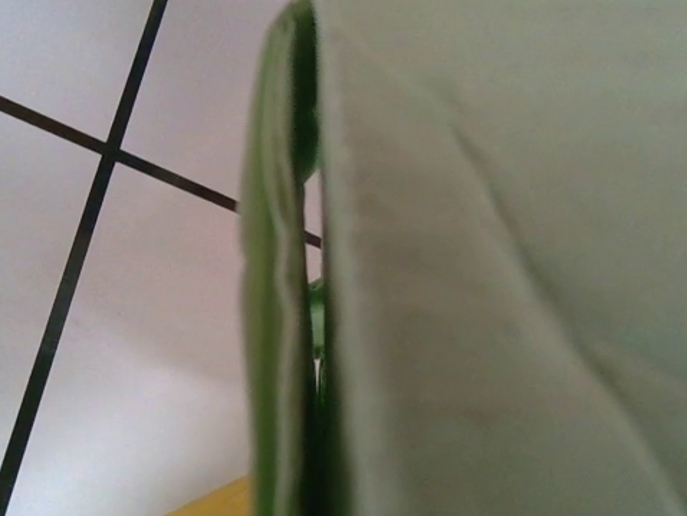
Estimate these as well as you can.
<question>whats closer to the camera point (76,485) or point (99,92)
Use a full sentence.</question>
<answer>Comparing point (76,485) with point (99,92), the nearer to the camera is point (76,485).</answer>
<question>Report the depth value at point (130,326). Use a full sentence.</question>
<answer>The depth at point (130,326) is 147 millimetres.</answer>
<question>Range to point (79,180)? Use a full sentence.</question>
<answer>In camera coordinates, point (79,180) has a depth of 148 millimetres.</answer>
<question>Please tell me the depth of point (107,299) as seen from the camera. Use a full sentence.</question>
<answer>The range from the camera to point (107,299) is 145 millimetres.</answer>
<question>How far off is point (171,322) from whoever took this picture? Use a full sentence.</question>
<answer>The depth at point (171,322) is 154 millimetres.</answer>
<question>quick q: point (138,58) under 390 millimetres from the cam?</question>
<answer>yes</answer>
<question>Length of the straight line joining point (130,326) and point (107,299)? Use a full sentence.</question>
<answer>Between point (130,326) and point (107,299), the distance is 9 millimetres.</answer>
